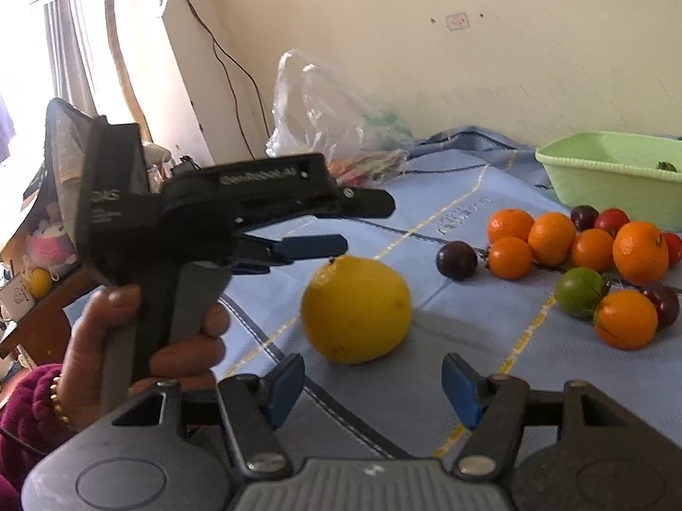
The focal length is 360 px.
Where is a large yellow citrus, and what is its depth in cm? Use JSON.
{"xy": [356, 309], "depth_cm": 18.9}
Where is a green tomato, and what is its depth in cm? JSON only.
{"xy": [581, 291], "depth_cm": 17.3}
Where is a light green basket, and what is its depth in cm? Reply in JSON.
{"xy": [624, 176], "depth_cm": 22.2}
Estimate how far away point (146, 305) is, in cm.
13.7
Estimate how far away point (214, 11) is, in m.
0.63
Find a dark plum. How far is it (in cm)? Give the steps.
Pixel: (457, 259)
Endpoints: (438, 251), (476, 270)
Apparent size = √((476 − 438)² + (270 − 251)²) = 42 px
Actual size ≈ 3.0 cm
Distance = focal length × actual size ÷ apparent size = 360 × 3.0 ÷ 42 = 25.7 cm
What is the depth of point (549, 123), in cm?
41.3
